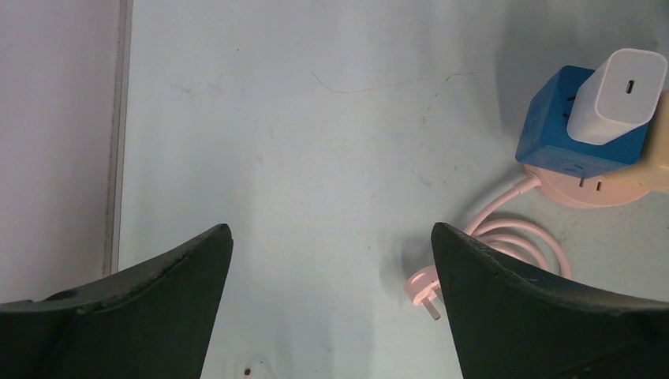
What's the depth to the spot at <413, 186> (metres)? It's about 0.328 metres away.
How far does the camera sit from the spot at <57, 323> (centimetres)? The depth is 5.7 centimetres.
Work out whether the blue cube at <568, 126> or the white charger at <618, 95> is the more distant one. The blue cube is the farther one.
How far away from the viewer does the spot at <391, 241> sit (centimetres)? It's 32.6 centimetres away.
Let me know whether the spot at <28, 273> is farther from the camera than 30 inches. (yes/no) No.
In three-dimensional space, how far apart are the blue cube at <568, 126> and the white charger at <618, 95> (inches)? They're about 1.6 inches apart.
